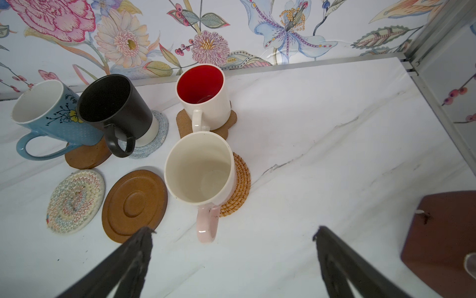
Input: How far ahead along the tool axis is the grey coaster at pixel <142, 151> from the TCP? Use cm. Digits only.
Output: 22.1
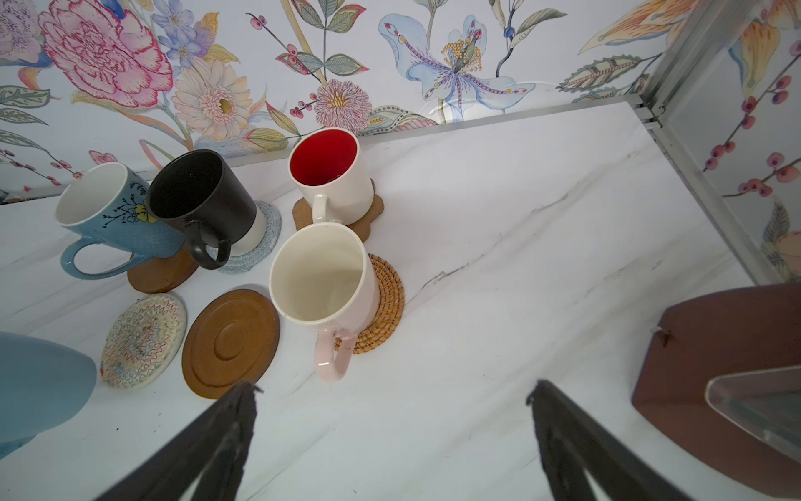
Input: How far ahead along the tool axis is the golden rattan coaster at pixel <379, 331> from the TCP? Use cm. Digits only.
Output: 16.1
